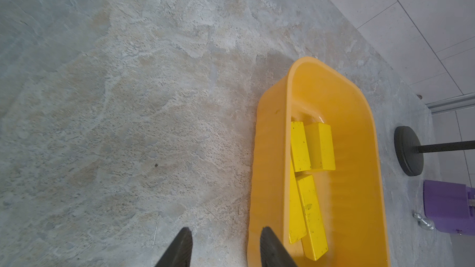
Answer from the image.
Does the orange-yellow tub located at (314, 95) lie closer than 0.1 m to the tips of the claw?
No

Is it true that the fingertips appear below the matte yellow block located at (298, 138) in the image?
Yes.

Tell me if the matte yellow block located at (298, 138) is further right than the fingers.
Yes

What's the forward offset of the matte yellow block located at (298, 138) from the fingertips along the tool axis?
Roughly 5 in ahead of the tips.

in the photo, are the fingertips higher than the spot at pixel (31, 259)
Yes.

